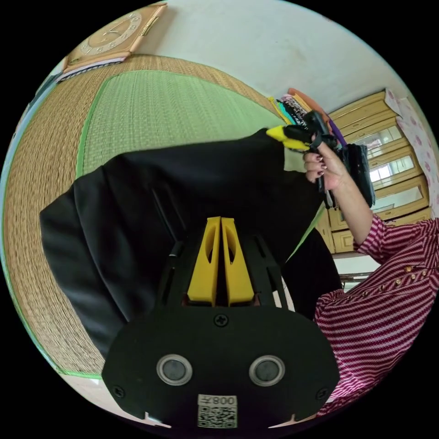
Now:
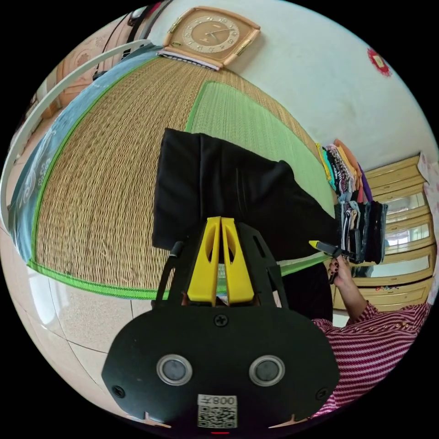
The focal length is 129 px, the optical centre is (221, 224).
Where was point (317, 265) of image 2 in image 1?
[310, 234]
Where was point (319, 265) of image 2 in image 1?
[312, 232]
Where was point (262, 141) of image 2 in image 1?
[195, 117]
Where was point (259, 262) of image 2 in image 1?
on the gripper
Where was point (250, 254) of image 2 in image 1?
on the gripper
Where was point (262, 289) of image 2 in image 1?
on the gripper
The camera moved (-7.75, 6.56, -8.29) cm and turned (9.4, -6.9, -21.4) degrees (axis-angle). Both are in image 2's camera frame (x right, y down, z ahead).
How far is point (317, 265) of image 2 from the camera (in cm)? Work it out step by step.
Same point in image 1: (310, 234)
Lens distortion: too large to triangulate
Depth by eye ≈ 43.9 cm
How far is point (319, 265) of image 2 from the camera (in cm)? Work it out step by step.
Same point in image 1: (312, 232)
Lens distortion: too large to triangulate
Depth by eye ≈ 44.4 cm
